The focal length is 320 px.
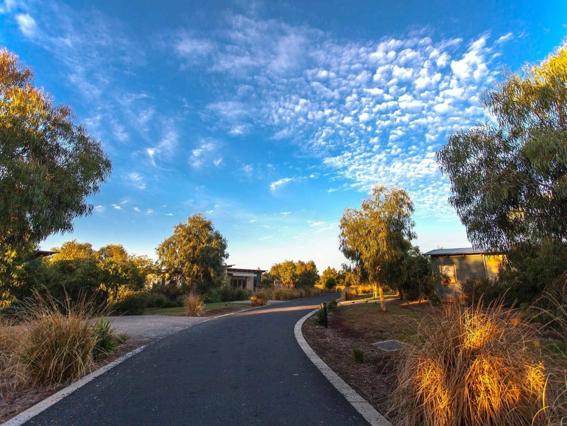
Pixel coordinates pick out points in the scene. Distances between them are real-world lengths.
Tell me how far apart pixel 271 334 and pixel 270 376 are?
14.9 ft

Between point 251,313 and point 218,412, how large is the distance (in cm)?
1311

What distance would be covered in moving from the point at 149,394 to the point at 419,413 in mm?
3136

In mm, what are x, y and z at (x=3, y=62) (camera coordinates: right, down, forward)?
(-7626, -4088, 8583)

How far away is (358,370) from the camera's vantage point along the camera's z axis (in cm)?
541

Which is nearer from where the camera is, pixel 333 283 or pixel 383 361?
pixel 383 361

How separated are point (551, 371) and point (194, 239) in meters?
25.4

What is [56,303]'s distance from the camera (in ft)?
47.7

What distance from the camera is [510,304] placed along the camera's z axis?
11.9m

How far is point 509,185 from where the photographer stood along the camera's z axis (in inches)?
271

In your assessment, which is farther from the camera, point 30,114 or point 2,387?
point 30,114

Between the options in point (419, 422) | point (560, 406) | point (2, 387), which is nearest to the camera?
point (560, 406)

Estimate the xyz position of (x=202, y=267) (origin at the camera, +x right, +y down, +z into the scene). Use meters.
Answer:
(-6.62, 4.42, 25.75)

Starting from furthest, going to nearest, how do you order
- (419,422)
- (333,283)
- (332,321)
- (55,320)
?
(333,283), (332,321), (55,320), (419,422)

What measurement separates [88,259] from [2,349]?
14.1 meters

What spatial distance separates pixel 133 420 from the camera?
10.6 feet

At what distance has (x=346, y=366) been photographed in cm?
571

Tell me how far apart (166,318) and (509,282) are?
14569 mm

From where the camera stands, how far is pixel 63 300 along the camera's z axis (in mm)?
14976

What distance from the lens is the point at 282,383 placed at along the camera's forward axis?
4519 mm

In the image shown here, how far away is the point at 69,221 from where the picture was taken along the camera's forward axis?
924 cm

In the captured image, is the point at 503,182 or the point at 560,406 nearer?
the point at 560,406

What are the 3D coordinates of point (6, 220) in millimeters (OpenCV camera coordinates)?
(-6516, 190, 7402)
